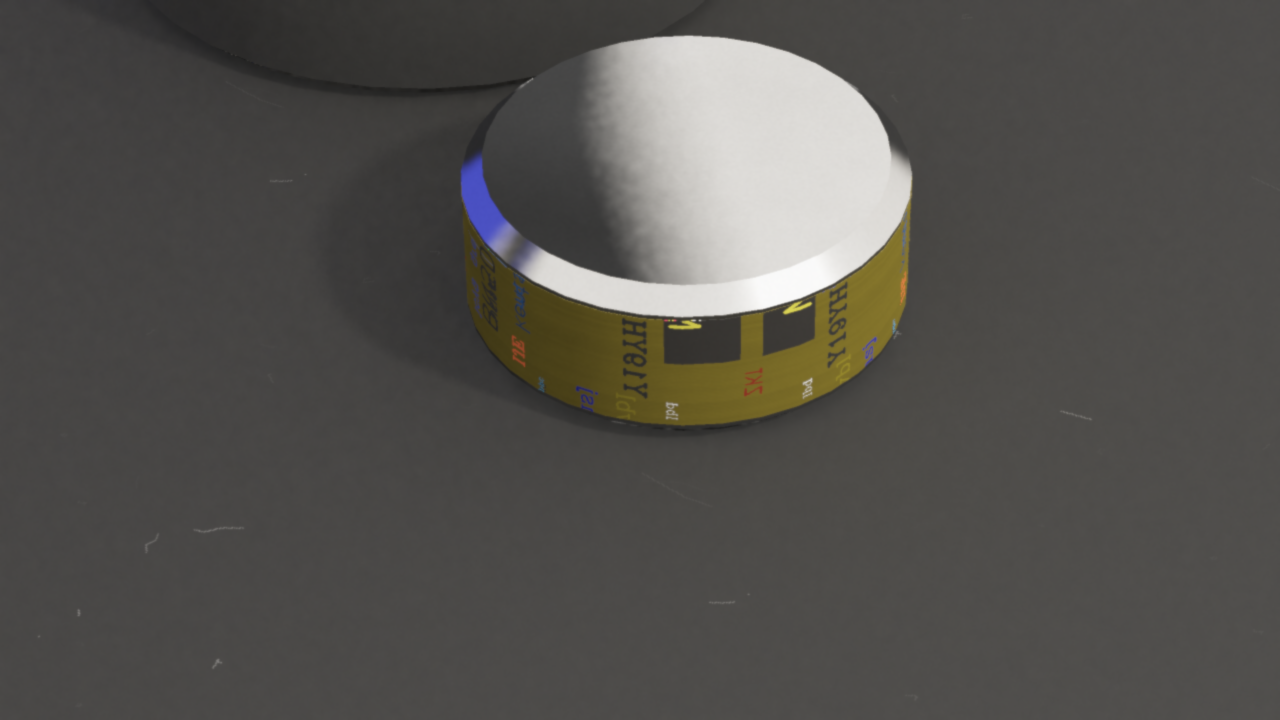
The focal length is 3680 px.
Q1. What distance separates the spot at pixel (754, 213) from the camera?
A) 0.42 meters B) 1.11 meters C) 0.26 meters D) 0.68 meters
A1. D

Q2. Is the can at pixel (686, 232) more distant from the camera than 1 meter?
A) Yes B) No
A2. B

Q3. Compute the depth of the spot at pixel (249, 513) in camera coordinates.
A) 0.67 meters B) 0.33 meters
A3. A

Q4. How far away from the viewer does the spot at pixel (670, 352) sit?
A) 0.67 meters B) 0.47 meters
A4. A

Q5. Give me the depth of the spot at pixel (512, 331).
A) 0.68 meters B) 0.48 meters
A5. A

